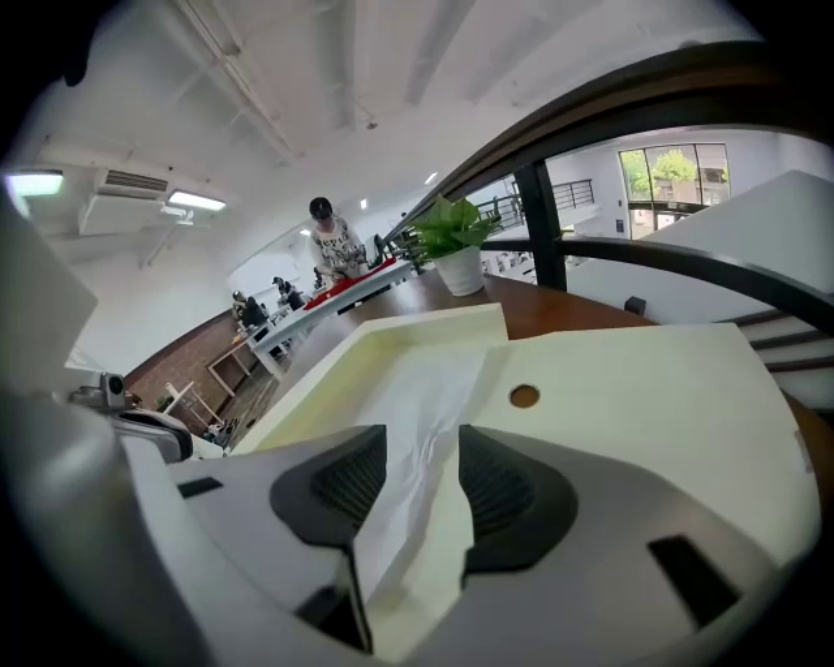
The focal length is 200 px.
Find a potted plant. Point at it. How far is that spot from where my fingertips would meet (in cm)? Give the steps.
Where the fingertips would meet: at (409, 424), depth ≈ 10.7 cm
Potted plant: at (459, 255), depth ≈ 36.1 cm
Forward = object depth − fingertip depth = 36.1 − 10.7 = 25.4 cm
Right of the fingertips ≈ 7.8 cm
Down from the fingertips ≈ -19.8 cm
Distance = √(forward² + right² + down²) = √(25.4² + 7.8² + (-19.8)²) = 33.1 cm
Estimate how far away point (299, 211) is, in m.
3.047
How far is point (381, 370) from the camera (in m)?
0.277
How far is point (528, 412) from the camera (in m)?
0.146
